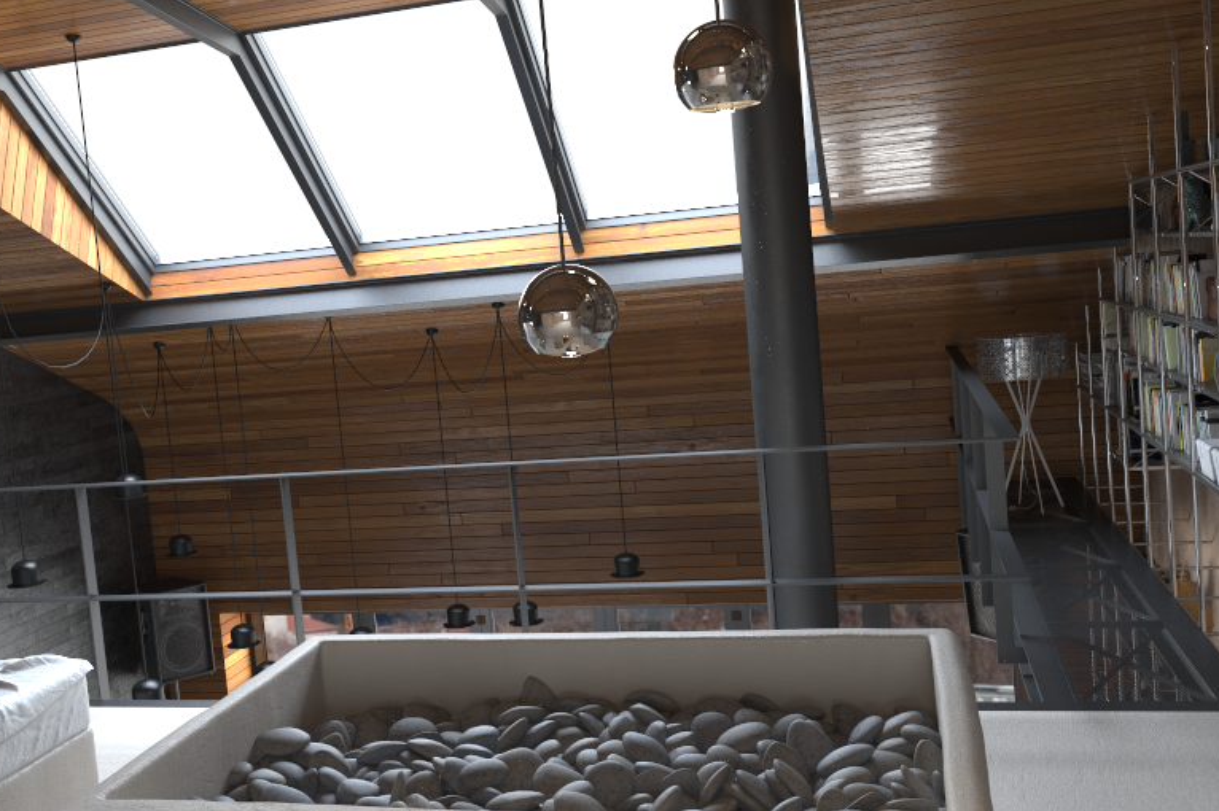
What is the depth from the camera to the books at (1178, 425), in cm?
592.8
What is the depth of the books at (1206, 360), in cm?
547.9
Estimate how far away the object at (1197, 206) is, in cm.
543.6
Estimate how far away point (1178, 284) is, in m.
5.968
